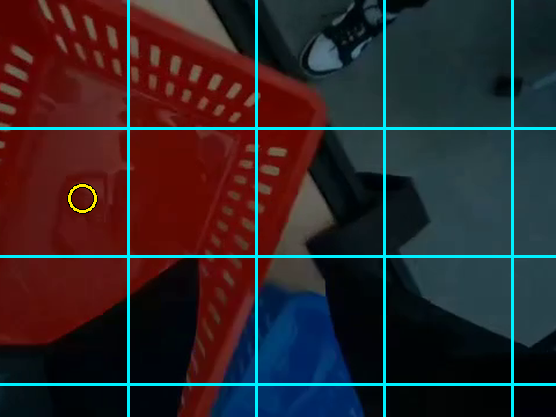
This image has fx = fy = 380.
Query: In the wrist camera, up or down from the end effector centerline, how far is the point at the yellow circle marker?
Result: Roughly 0.5 cm up.
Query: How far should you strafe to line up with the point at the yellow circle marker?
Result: Something like 7.7 cm to the left.
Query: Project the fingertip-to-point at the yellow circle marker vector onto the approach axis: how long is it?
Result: The point at the yellow circle marker: 5.9 cm.
